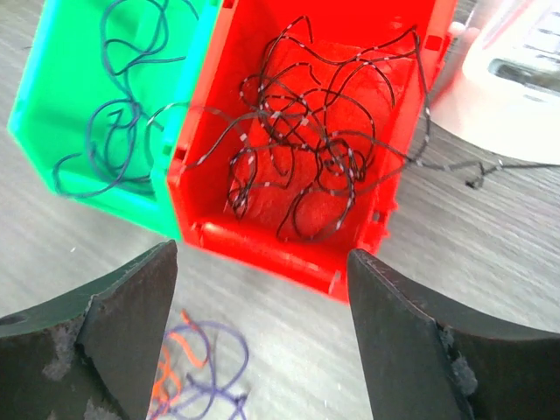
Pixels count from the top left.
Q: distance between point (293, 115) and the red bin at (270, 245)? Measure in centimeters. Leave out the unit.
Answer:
9.9
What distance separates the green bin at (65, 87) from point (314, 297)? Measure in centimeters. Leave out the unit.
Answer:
23.1
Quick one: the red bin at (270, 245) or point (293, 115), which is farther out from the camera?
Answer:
point (293, 115)
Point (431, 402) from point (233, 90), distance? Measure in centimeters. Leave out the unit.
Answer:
20.9
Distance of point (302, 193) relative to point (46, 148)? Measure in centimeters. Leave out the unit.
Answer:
18.7
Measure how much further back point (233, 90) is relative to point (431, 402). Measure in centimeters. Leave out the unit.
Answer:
16.5
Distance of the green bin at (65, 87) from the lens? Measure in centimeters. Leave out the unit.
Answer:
26.1
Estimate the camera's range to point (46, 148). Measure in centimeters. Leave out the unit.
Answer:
26.5
